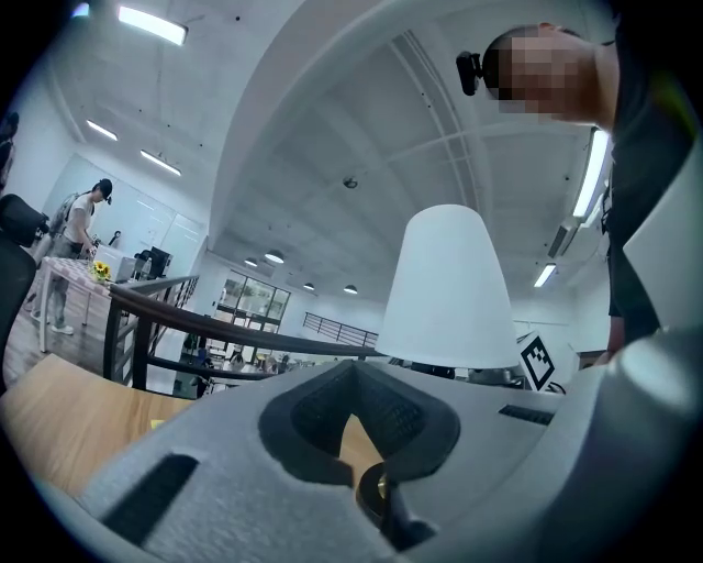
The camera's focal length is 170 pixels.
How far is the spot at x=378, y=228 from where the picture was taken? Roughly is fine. 4.0 metres.
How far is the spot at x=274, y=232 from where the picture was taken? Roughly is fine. 4.9 metres.
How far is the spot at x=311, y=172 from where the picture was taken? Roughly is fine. 2.8 metres.
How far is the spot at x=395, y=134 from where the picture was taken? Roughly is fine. 1.8 metres.
